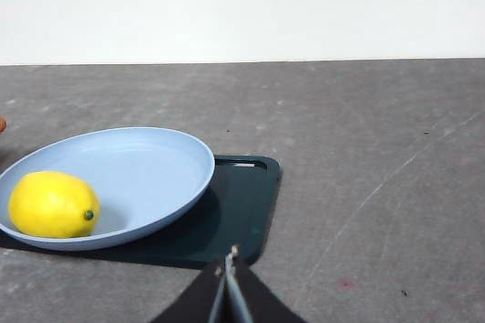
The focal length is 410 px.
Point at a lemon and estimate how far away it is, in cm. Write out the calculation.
Location: (52, 205)
Endpoints: (9, 199), (98, 209)
Apparent size = sqrt((98 - 9)^2 + (209 - 199)^2) = 90 px
True size: about 6.6 cm
Depth = focal length * true size / apparent size = 410 * 6.6 / 90 = 30.1 cm
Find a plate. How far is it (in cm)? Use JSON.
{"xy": [155, 164], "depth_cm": 42.3}
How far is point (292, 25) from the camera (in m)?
0.706
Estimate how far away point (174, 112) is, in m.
0.575
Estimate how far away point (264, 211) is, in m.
0.350
